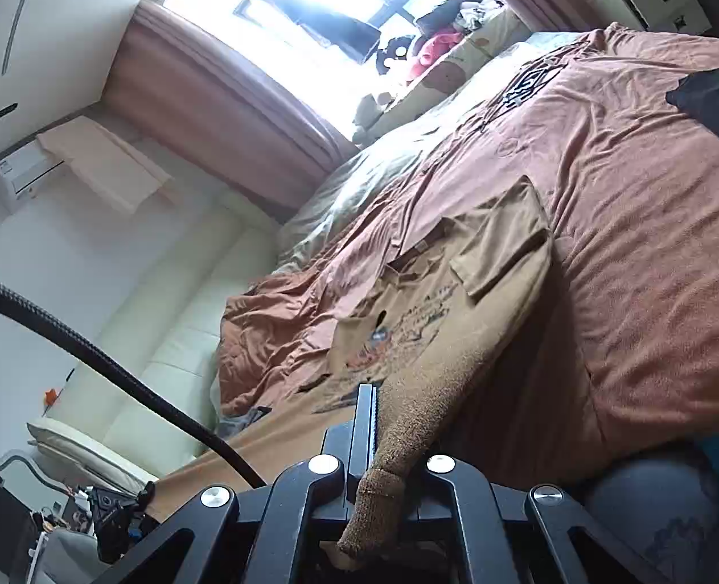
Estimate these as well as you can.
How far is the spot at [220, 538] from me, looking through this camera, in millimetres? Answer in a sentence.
The spot at [220, 538] lies at roughly 59 millimetres from the camera.
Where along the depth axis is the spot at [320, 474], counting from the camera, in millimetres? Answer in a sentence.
The camera is separated from the spot at [320, 474] by 82 millimetres.
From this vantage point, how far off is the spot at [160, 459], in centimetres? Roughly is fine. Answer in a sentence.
The camera sees the spot at [160, 459] at a depth of 117 centimetres.
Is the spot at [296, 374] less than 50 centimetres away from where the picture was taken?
no
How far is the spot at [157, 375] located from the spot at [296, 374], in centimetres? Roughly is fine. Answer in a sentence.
The spot at [157, 375] and the spot at [296, 374] sit about 76 centimetres from each other.
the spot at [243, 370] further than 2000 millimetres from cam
no
